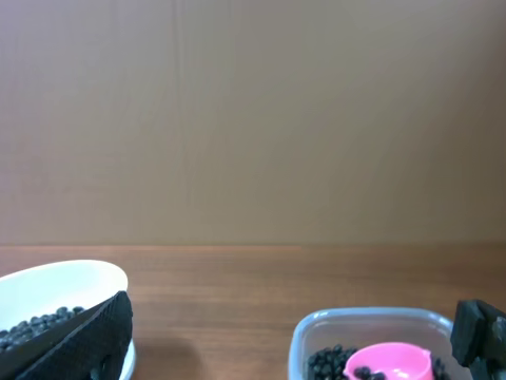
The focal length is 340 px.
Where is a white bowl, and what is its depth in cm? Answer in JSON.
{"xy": [77, 283], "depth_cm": 39.8}
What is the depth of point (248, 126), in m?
0.595
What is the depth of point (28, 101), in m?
0.595
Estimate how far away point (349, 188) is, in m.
0.624
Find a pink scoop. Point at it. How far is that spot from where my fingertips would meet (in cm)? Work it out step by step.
Where the fingertips would meet: pixel (297, 315), depth: about 9.5 cm
Pink scoop: pixel (396, 359), depth: about 32.7 cm
Forward = object depth - fingertip depth = 32.7 - 9.5 = 23.2 cm
Right of the fingertips: about 9.6 cm
Down from the fingertips: about 12.9 cm
Total distance = sqrt(forward^2 + right^2 + down^2) = sqrt(23.2^2 + 9.6^2 + 12.9^2) = 28.2 cm
